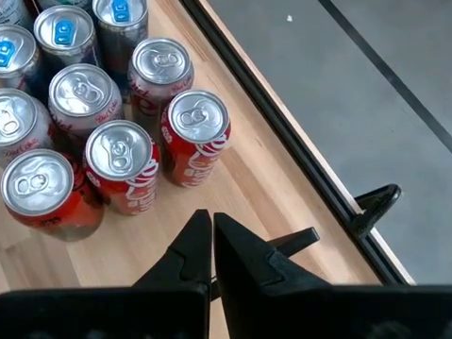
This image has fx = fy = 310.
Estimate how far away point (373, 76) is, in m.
1.65
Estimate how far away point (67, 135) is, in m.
0.28
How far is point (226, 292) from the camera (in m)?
0.08
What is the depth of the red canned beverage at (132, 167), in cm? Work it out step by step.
Actual size ≈ 5.8 cm
Edge pixels: (86, 167), (158, 167)
Apparent size = 158 - 86 = 72 px
Distance = focal length × actual size / apparent size = 310 × 5.8 / 72 = 25.0 cm
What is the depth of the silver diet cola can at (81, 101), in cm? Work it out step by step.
Actual size ≈ 6.1 cm
Edge pixels: (55, 119), (113, 80)
Apparent size = √((113 - 55)² + (119 - 80)²) = 70 px
Distance = focal length × actual size / apparent size = 310 × 6.1 / 70 = 27.0 cm
